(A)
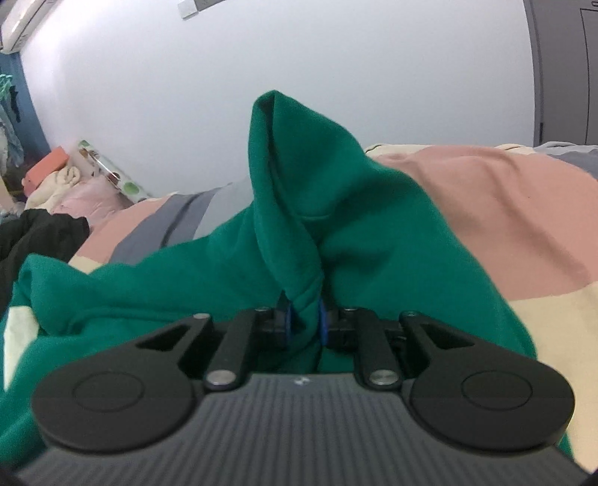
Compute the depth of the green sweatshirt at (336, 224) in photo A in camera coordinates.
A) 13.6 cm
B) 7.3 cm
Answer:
A
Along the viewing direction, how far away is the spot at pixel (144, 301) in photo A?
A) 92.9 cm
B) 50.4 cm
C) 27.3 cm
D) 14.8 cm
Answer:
D
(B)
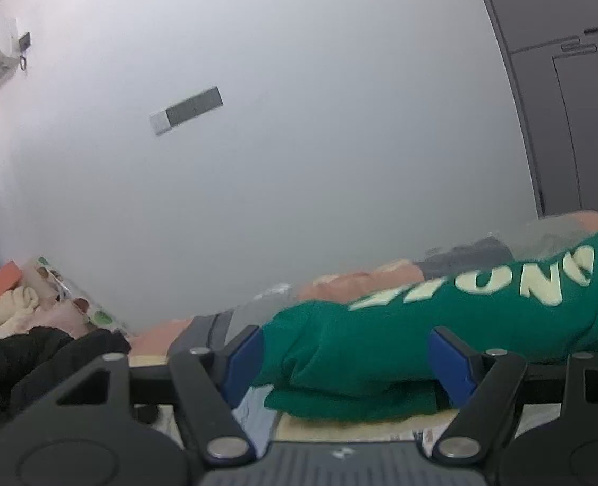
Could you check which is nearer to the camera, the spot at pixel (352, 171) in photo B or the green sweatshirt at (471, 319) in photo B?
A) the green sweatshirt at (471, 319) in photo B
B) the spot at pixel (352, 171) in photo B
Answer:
A
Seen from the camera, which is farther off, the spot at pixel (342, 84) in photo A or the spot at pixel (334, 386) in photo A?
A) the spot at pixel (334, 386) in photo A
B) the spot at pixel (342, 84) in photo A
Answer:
B
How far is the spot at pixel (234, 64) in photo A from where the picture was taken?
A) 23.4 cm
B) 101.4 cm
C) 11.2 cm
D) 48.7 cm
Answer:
B
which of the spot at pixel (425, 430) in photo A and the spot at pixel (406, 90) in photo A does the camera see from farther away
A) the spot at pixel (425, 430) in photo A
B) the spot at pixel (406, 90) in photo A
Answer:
B
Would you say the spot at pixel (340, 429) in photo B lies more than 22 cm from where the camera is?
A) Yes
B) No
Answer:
A
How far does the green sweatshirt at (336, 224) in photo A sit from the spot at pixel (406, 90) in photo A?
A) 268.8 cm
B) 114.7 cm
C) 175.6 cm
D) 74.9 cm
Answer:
B
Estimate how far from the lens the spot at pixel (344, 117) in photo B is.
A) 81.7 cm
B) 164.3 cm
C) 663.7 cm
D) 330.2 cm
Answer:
B
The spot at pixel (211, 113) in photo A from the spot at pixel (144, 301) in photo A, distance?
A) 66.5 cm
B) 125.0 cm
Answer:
B
